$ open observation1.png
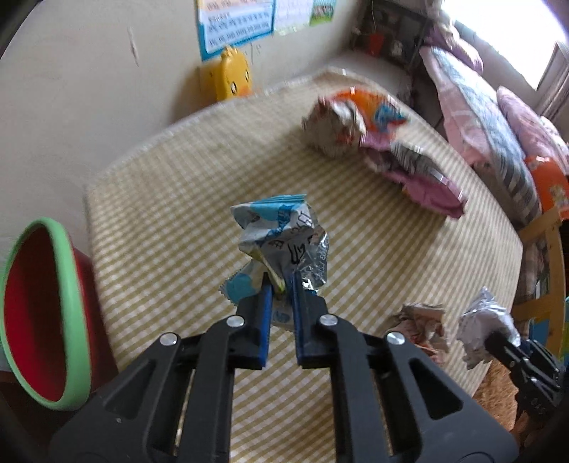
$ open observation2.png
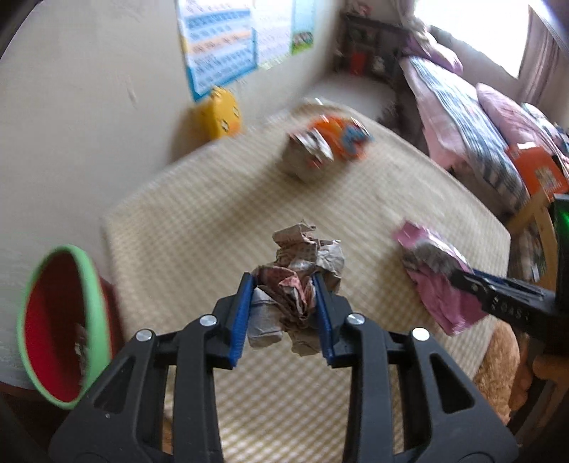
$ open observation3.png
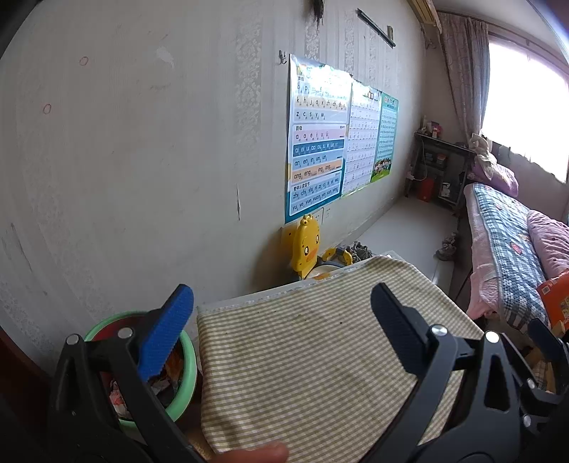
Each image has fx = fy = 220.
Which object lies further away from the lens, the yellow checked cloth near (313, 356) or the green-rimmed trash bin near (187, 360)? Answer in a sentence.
That would be the yellow checked cloth.
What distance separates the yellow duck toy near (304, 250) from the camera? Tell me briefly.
Somewhere near 79.4 cm.
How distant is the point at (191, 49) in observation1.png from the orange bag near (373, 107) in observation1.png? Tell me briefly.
roughly 48.3 cm
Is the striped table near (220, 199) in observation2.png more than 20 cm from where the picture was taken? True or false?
true
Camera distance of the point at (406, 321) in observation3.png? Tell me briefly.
7.2 cm or so.
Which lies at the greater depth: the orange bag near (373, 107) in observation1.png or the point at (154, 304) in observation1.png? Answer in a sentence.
That would be the orange bag near (373, 107) in observation1.png.
